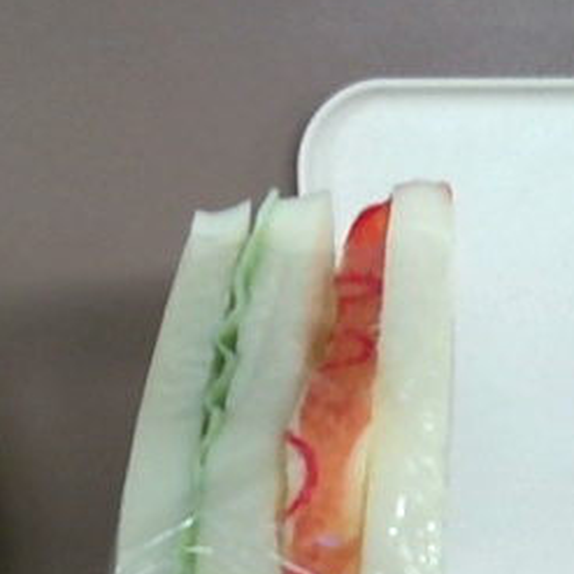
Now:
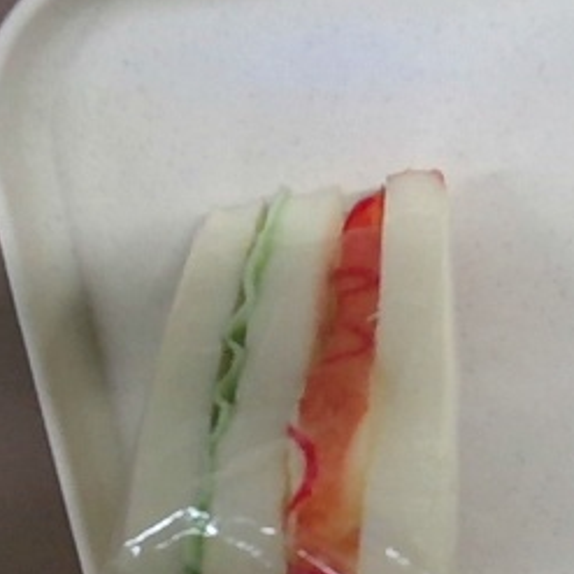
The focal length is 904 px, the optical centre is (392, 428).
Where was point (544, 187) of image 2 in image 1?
[563, 209]
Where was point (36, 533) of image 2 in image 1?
hidden
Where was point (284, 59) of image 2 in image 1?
[447, 134]
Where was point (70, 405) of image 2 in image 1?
hidden
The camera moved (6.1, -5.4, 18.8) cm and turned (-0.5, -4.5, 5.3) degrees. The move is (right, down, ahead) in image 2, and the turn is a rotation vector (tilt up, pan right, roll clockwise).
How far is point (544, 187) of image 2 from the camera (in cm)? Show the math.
In image 1: (563, 209)
Lens distortion: small
Without the rotation = (563, 209) rotated by (0.5, 4.5, -5.3) degrees = (616, 178)
Disparity in x = 616 - 544 = 72 px
Pixels from centre = 616 - 392 = 224 px
Depth = (focal length * move right - pixels from centre * move ahead) / disparity = (904 * 6.1 - 224 * 18.8) / 72 = (5514.4 - 4211.2) / 72 = 1303.2 / 72 = 18.1 cm
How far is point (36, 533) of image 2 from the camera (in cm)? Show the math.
In image 1: hidden, so can't triangulate
Depth by eye: about 21.3 cm
